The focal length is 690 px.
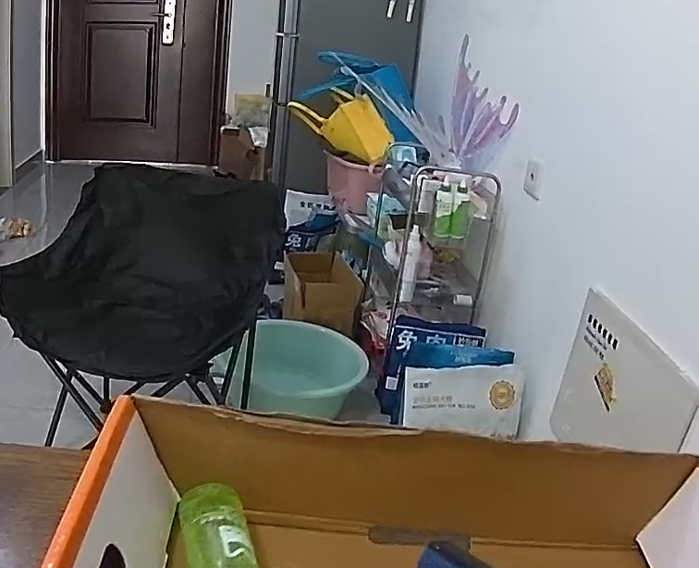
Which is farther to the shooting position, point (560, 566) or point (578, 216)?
point (578, 216)

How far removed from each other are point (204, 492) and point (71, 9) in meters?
4.387

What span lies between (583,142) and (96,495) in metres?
1.417

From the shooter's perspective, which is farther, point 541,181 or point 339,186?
point 339,186

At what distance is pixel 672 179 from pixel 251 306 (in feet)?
2.788

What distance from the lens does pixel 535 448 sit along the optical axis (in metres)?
0.344

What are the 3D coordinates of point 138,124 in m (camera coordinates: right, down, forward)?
(-1.329, -1.064, 4.279)

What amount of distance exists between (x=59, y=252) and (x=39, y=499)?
118.1 centimetres

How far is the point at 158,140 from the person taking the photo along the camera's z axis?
433.6 cm

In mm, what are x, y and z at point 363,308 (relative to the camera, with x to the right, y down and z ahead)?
(43, 72, 2083)

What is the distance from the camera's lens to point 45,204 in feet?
10.780

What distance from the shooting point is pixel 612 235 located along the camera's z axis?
1.332 m

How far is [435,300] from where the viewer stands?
194.7 cm

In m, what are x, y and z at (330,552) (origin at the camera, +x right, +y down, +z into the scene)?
(-0.007, 0.136, 0.336)

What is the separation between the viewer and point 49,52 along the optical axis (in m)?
3.999

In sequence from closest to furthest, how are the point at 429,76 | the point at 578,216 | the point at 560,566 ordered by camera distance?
the point at 560,566, the point at 578,216, the point at 429,76

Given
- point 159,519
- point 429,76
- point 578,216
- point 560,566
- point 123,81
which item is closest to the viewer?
point 159,519

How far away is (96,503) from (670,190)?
1.152 meters

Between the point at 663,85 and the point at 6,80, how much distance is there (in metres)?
3.313

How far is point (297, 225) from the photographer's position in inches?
101.10

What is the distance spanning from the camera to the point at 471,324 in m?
1.967

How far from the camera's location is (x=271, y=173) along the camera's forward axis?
2946mm

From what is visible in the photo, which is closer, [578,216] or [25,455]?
[25,455]
